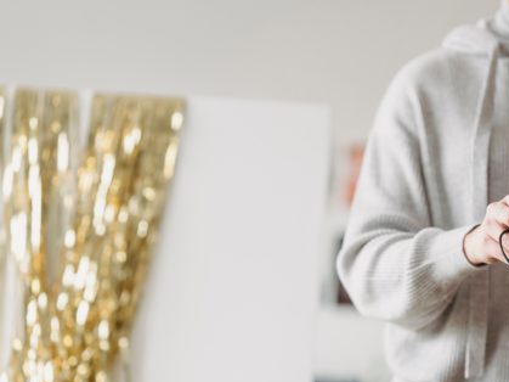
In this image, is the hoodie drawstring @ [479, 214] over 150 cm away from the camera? yes
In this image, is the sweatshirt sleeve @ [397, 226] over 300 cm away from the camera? no
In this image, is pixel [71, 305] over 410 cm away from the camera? no
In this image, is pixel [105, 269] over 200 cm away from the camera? yes
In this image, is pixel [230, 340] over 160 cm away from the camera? yes
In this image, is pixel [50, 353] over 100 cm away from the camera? yes
